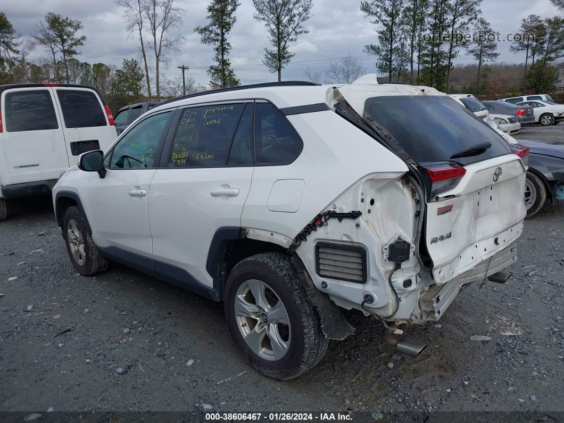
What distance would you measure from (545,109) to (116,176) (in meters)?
25.5

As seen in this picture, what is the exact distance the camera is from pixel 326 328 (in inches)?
106

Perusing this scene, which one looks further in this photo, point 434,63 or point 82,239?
point 434,63

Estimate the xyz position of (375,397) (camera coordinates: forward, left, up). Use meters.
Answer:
(2.81, -0.59, -1.18)

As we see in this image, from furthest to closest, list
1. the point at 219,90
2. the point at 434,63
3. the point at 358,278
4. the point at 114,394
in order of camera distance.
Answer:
the point at 434,63, the point at 219,90, the point at 114,394, the point at 358,278

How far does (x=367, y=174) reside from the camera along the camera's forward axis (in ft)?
7.88

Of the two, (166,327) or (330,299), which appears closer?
(330,299)

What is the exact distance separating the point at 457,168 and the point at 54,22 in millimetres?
41516

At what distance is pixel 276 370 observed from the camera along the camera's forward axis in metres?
2.94

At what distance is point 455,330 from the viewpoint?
358 cm

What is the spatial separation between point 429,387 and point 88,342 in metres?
2.63

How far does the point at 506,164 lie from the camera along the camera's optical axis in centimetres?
296

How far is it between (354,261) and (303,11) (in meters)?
30.7

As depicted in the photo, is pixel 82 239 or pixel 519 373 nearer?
pixel 519 373

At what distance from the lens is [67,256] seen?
585 cm

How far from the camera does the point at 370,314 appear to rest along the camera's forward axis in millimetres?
2545

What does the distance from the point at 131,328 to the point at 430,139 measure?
2852 mm

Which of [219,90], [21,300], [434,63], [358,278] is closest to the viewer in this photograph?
[358,278]

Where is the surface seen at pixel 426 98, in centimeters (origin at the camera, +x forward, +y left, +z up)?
(317, -103, 80)

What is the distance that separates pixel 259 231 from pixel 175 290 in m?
2.14

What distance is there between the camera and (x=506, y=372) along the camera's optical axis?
118 inches

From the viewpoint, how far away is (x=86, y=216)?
462cm

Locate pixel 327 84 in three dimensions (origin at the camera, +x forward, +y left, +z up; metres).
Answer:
(3.00, -0.31, 0.85)
